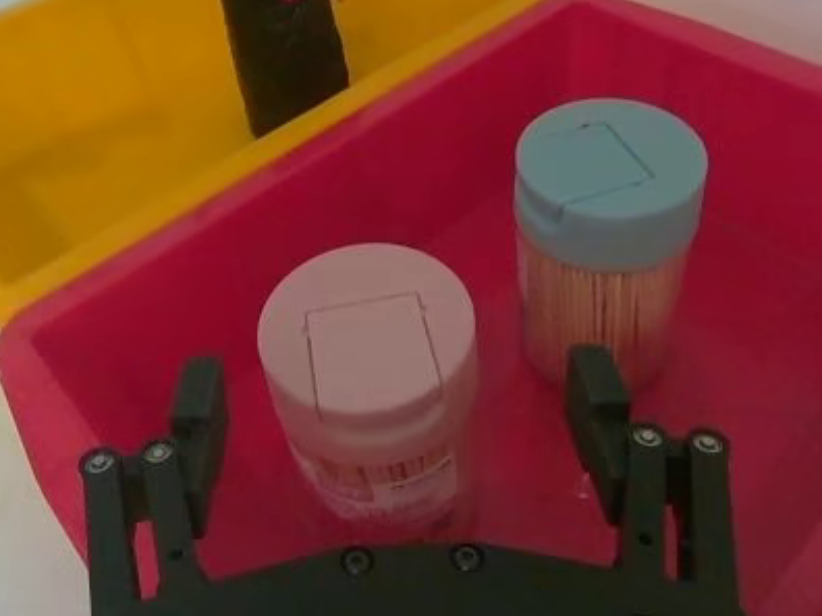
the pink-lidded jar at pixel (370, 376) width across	1.8 inches
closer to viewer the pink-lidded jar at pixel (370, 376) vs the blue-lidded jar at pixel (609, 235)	the pink-lidded jar
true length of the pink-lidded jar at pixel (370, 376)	2.6 inches
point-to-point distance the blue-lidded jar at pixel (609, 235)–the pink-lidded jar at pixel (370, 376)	2.9 inches
